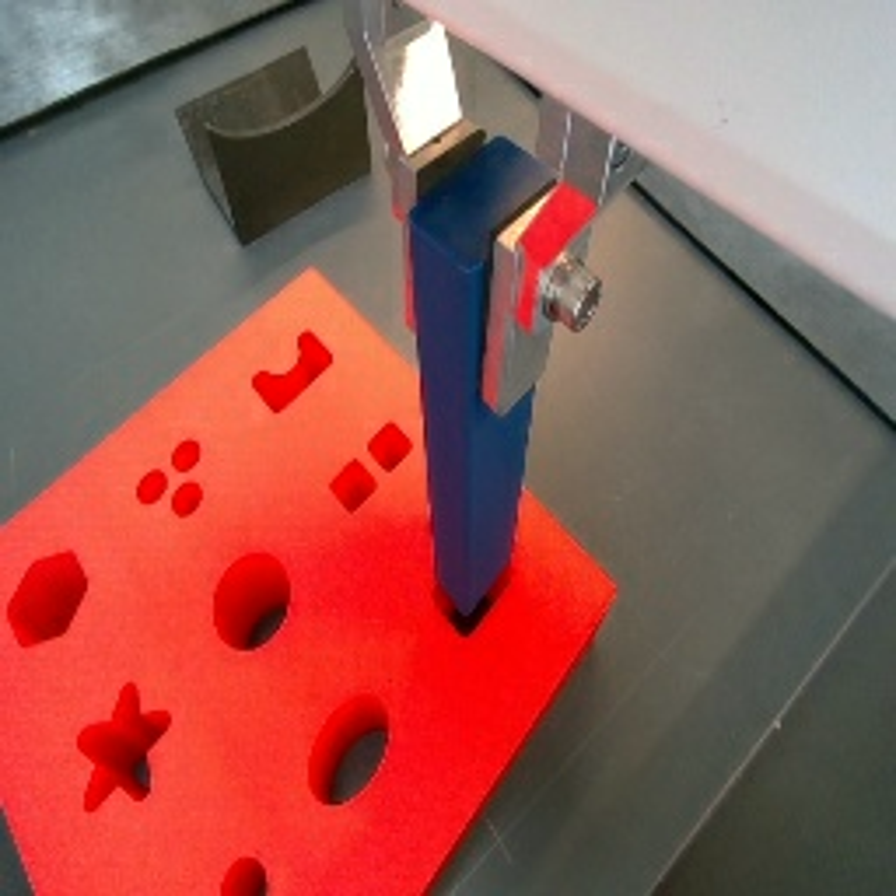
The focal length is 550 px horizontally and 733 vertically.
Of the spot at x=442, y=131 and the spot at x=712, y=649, the spot at x=712, y=649 is lower.
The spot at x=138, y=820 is 5 centimeters above the table.
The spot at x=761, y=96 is 25 centimeters above the table.
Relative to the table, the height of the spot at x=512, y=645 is 5 centimeters.
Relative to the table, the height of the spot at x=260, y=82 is 3 centimeters.
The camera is 29 centimeters above the table.
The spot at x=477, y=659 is 5 centimeters above the table.
